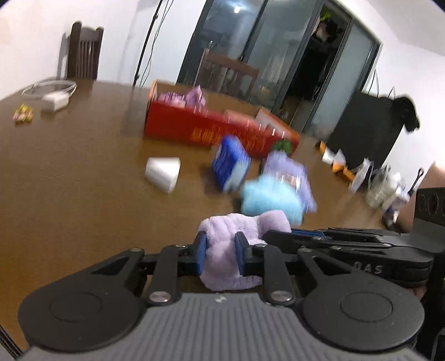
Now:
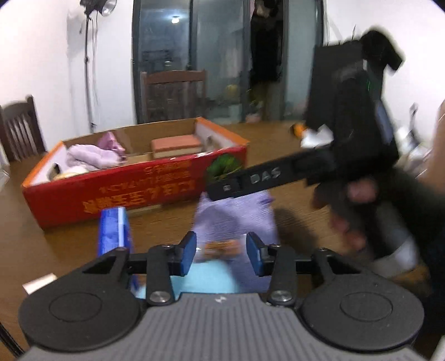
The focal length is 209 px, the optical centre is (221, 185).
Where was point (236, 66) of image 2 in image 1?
[279, 73]
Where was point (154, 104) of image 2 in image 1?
[202, 79]
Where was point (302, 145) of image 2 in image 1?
[323, 159]
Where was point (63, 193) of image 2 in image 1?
[184, 115]
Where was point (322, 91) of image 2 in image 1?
[349, 125]
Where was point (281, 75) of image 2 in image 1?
[317, 97]
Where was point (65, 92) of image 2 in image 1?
[124, 36]
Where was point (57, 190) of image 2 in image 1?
[180, 111]
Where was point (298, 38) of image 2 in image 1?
[343, 71]
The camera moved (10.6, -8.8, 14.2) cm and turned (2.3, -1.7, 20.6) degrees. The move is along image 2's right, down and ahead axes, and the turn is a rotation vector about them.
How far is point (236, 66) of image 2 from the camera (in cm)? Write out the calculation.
Same point in image 1: (279, 73)
Lens distortion: too large to triangulate
Depth by eye ~ 196.8 cm
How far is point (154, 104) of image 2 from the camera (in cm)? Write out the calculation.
Same point in image 1: (202, 79)
Lens distortion: too large to triangulate
Depth by eye ~ 138.4 cm
